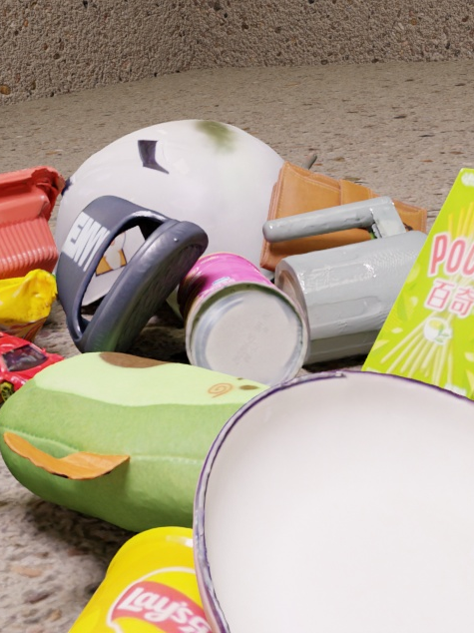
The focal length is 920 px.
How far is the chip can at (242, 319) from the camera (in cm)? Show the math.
Edges: (242, 257), (243, 378)
Physical size across the line of sight ≈ 8.2 cm
Size in the image = √((243 - 242)² + (378 - 257)²) = 121 px
Depth = focal length · physical size / size in the image = 920 · 8.2 / 121 = 62.3 cm
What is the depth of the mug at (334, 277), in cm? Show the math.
Edges: (274, 270), (426, 238)
Physical size across the line of sight ≈ 11.4 cm
Size in the image = √((426 - 274)² + (270 - 238)²) = 155 px
Depth = focal length · physical size / size in the image = 920 · 11.4 / 155 = 67.7 cm
